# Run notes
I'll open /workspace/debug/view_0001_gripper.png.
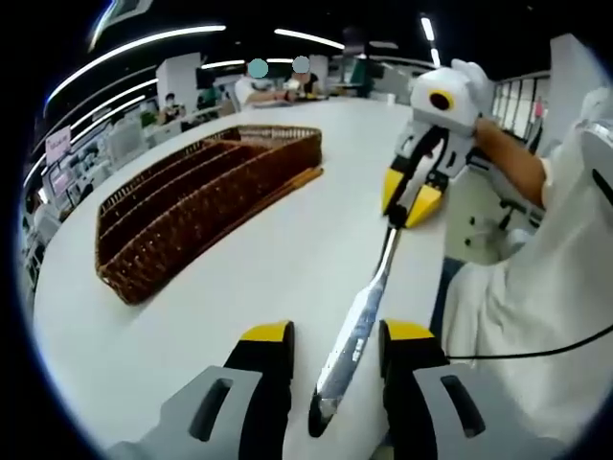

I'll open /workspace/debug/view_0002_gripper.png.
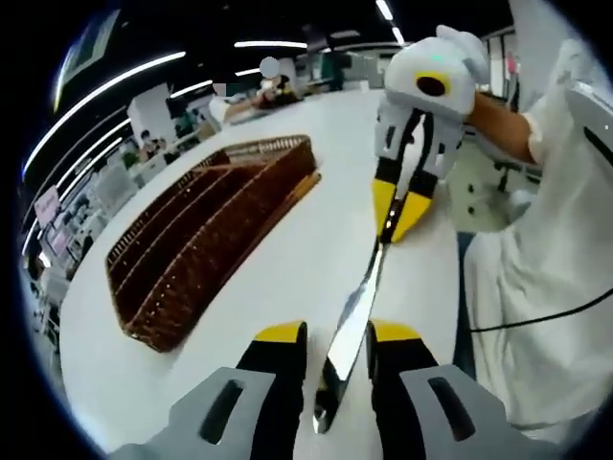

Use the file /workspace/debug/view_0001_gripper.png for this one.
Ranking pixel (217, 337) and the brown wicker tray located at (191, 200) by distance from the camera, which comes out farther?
The brown wicker tray located at (191, 200)
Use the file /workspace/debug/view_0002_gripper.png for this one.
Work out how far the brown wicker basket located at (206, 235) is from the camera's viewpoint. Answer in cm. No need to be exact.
~16 centimeters
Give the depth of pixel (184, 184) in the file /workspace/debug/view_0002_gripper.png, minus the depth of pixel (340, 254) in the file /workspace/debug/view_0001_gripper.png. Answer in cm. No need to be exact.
16 centimeters
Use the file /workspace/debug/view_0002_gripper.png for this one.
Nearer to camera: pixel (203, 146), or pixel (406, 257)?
Pixel (406, 257)
